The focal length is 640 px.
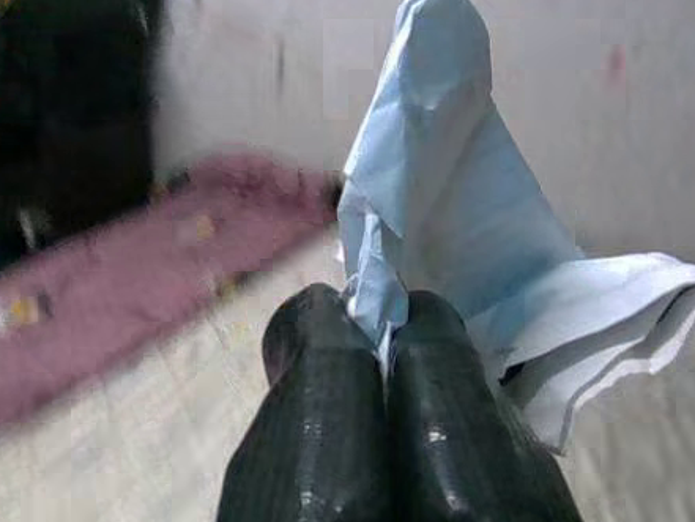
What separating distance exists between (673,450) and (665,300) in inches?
29.82

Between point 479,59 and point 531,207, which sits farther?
point 531,207

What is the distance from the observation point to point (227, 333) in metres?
1.004

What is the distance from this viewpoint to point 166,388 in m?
0.857

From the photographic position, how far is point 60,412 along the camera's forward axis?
80.5 centimetres

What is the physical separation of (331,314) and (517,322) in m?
0.055

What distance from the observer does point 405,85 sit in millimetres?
95

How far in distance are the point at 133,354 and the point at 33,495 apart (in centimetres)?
29.5

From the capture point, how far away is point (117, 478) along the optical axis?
0.687 m

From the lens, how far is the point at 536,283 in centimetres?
13.2

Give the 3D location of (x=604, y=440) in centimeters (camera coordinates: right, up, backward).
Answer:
(30.4, -21.5, -76.4)

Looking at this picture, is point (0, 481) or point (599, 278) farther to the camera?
point (0, 481)

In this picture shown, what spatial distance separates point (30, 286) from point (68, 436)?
46.5 cm

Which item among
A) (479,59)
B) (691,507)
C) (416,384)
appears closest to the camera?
(416,384)

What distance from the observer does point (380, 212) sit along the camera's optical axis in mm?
92

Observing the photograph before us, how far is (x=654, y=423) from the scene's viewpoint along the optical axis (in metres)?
0.798

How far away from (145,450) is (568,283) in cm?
70.6

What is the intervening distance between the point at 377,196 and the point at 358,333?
0.021m

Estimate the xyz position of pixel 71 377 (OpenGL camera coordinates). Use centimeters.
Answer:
(-37.6, -15.9, -84.7)

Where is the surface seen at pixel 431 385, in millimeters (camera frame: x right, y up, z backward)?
(9, -14, -70)

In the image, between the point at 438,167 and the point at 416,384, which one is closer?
the point at 416,384

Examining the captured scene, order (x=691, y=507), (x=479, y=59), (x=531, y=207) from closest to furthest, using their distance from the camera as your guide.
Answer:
(x=479, y=59), (x=531, y=207), (x=691, y=507)

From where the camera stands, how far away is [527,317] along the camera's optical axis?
12.6cm
